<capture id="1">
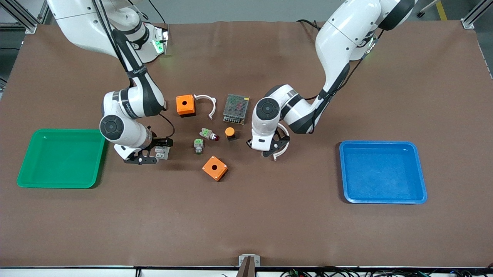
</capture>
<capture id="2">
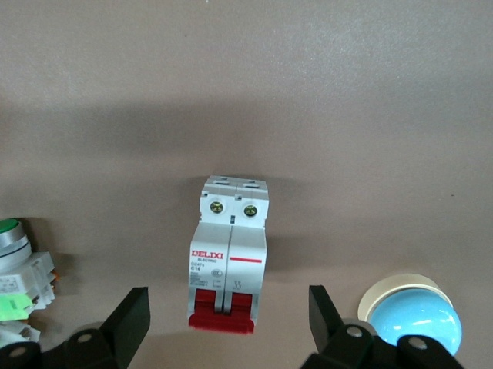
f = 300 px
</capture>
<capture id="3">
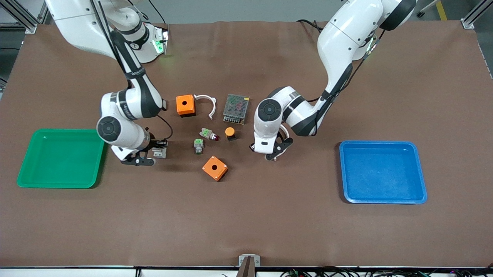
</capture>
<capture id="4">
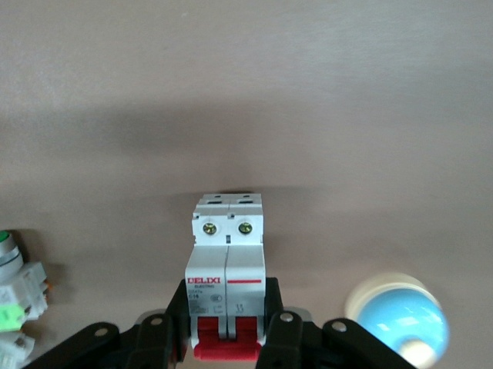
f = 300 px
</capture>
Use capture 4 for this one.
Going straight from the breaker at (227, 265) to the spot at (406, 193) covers 136 millimeters.
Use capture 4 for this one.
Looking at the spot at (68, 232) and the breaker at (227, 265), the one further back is the spot at (68, 232).
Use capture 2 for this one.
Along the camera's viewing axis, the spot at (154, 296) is 225 millimeters out.
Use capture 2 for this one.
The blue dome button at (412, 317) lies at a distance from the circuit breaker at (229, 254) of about 137 millimeters.
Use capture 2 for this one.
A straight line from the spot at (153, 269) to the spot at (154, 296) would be 23 millimeters long.
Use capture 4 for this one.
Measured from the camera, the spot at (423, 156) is 192 millimeters away.
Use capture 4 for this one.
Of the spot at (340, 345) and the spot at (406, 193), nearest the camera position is the spot at (340, 345).
